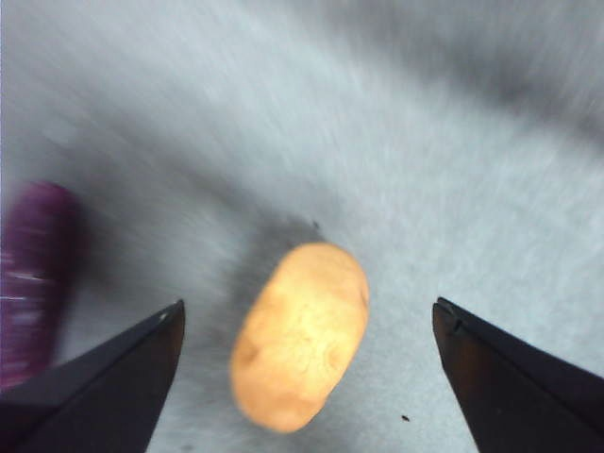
<question>Relative to the hand, does the purple eggplant fall on the left or right? Tell me briefly.</question>
<answer>The purple eggplant? left.</answer>
<question>Please tell me the depth of the purple eggplant as seen from the camera. In cm, please. Tell me briefly.</question>
<answer>Looks like 22.6cm.</answer>
<question>If we only count the gripper's forward direction, how far is the potato from the fingertips? In cm, please. Tell me briefly.</question>
<answer>5.0cm forward.</answer>
<question>Where is the potato left-right relative to the gripper fingers, and how far? In cm, please. Tell me briefly.</question>
<answer>For the potato: 0.4cm to the left.</answer>
